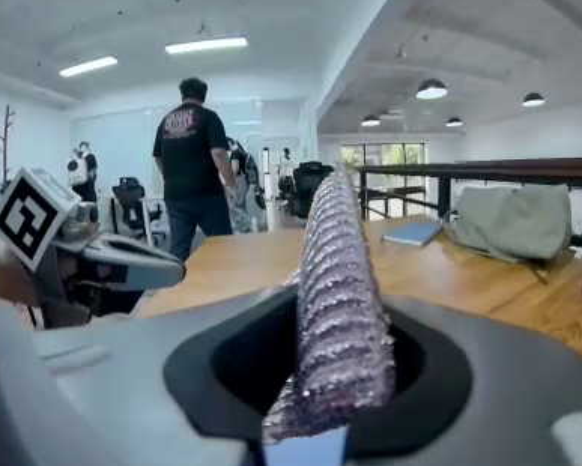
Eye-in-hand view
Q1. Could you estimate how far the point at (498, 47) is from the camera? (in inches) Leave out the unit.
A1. 89.4

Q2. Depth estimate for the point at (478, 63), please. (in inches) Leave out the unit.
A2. 115.8

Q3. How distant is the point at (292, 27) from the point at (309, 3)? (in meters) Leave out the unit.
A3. 0.627

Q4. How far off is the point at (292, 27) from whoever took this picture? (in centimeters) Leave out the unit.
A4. 282.2

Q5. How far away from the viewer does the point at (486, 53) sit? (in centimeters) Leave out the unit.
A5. 254.6

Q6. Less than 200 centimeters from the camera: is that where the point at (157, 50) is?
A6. no

